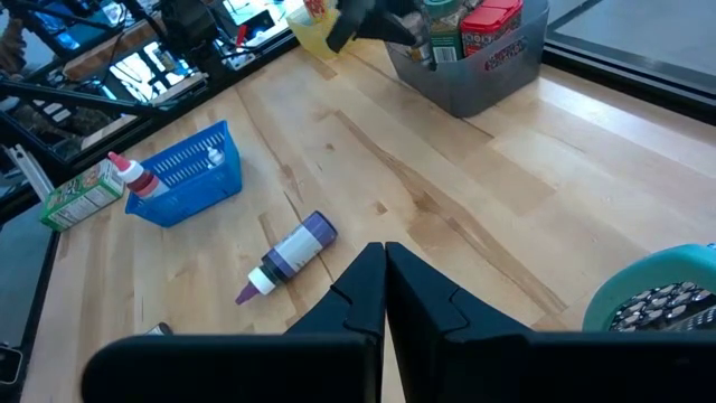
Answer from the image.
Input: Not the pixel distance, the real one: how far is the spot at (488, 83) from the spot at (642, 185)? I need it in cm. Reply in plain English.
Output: As the crow flies, the spot at (488, 83) to the spot at (642, 185) is 18.3 cm.
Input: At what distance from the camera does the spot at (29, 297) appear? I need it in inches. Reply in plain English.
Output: The spot at (29, 297) is at a depth of 20.1 in.
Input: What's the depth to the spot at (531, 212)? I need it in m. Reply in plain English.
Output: Looking through the camera, the spot at (531, 212) is about 0.327 m away.
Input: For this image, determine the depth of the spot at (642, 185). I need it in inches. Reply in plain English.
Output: From the lens, the spot at (642, 185) is about 12.1 in away.
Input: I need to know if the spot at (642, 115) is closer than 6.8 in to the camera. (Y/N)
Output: N
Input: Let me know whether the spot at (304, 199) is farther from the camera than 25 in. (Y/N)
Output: N
